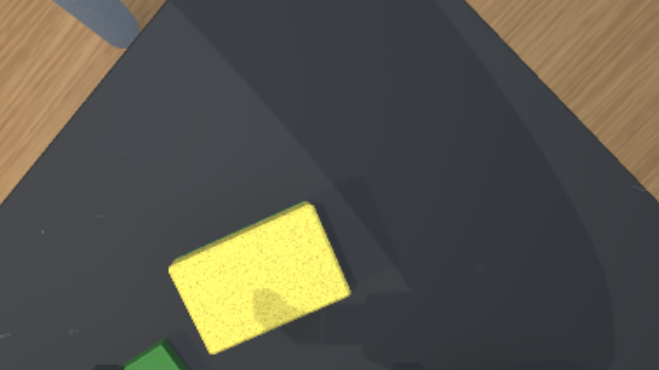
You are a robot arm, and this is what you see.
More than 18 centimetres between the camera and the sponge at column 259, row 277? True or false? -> true
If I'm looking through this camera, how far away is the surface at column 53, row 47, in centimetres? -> 110.9 centimetres
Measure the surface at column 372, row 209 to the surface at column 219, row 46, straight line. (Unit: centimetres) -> 14.2 centimetres
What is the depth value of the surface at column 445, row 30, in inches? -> 12.5 inches
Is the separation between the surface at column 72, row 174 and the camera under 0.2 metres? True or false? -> false
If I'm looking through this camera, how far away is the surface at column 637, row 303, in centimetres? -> 35.3 centimetres
